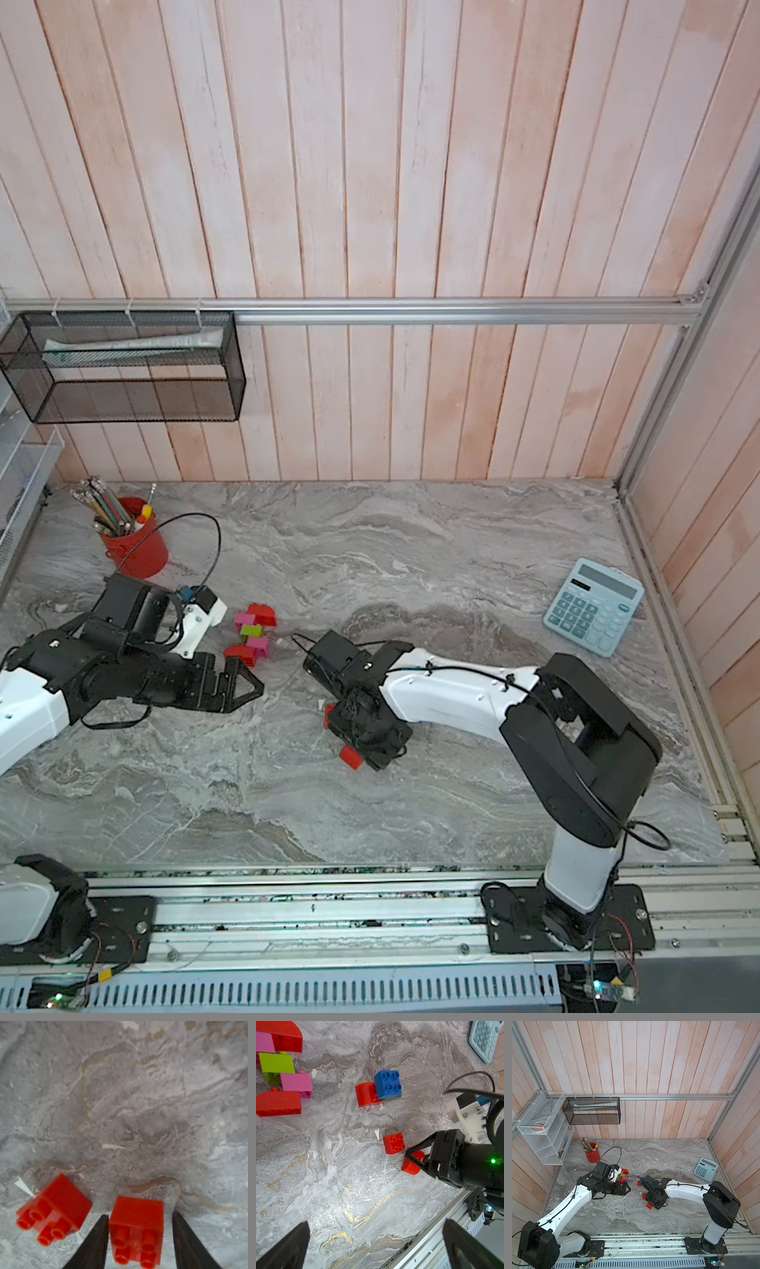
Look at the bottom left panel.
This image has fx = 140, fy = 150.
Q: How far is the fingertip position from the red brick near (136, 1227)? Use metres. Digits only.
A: 0.019
